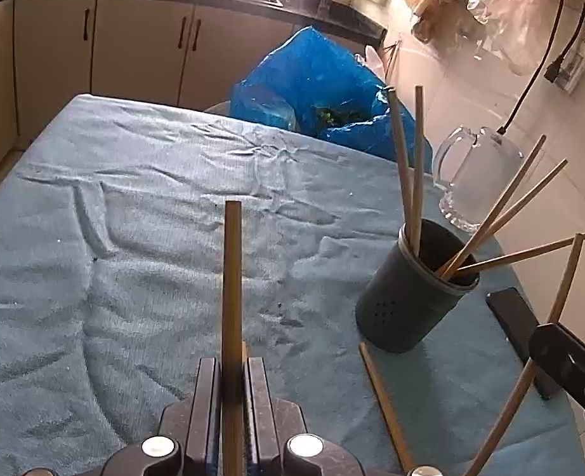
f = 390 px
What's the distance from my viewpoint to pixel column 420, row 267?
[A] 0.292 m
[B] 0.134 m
[A] 0.292 m
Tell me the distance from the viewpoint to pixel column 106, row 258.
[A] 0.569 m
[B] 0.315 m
[B] 0.315 m
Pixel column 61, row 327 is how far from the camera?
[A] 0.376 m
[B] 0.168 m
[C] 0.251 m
[C] 0.251 m
